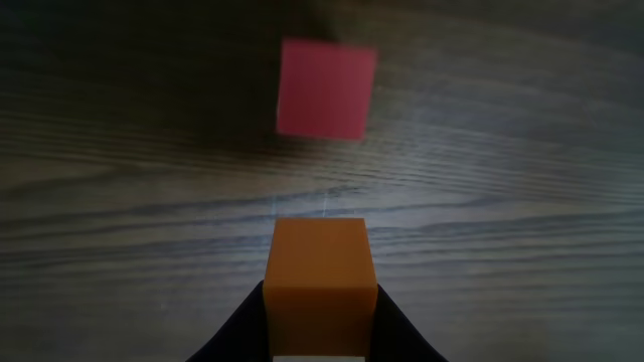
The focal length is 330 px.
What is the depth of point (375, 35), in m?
0.135
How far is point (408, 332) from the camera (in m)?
0.068
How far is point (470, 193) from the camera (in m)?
0.164
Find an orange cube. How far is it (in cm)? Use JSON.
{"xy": [320, 285], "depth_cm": 7.5}
